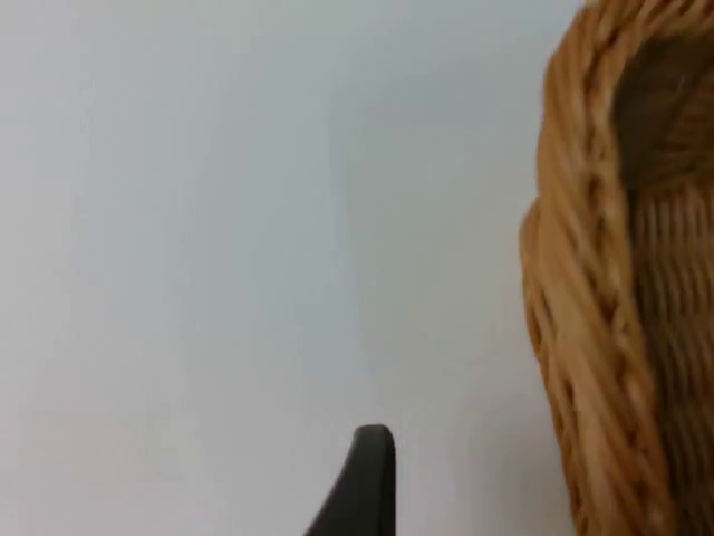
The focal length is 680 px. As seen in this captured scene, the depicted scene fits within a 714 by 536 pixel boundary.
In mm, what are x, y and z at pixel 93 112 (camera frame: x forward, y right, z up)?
(203, -79, 49)

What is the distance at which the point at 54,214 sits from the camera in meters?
0.196

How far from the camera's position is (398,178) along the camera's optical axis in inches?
8.96

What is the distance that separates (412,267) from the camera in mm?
224

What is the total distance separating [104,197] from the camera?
0.658 feet

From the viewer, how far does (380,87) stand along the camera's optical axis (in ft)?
0.756

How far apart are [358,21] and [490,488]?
159 millimetres

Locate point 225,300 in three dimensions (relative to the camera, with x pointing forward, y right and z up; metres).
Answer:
(0.206, -0.041, -0.006)

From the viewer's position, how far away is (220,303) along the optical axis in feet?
0.674

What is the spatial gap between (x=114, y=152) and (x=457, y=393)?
0.129 m

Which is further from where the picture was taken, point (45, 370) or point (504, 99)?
point (504, 99)

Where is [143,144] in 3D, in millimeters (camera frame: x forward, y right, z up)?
(206, -65, 41)

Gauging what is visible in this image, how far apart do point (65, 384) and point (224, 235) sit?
6.1cm

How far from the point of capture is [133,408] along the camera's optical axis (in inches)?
7.66

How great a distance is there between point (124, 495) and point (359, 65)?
151 mm

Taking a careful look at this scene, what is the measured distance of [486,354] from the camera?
0.226m

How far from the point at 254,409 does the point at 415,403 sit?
5.1 cm

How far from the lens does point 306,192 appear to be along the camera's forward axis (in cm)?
21.8

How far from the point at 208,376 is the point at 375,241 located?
0.067 meters
